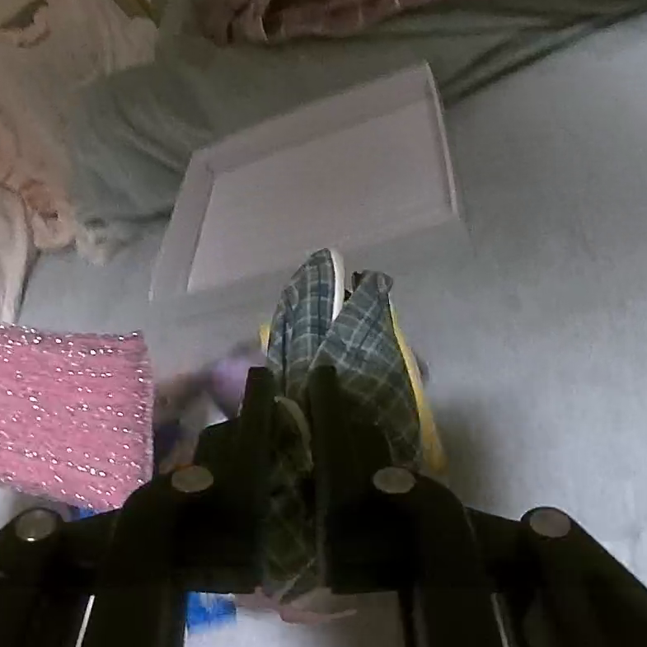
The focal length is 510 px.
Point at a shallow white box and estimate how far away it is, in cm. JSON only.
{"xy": [324, 188], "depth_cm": 44.8}
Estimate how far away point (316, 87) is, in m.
0.466
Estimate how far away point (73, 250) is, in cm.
74.4
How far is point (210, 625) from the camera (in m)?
0.231
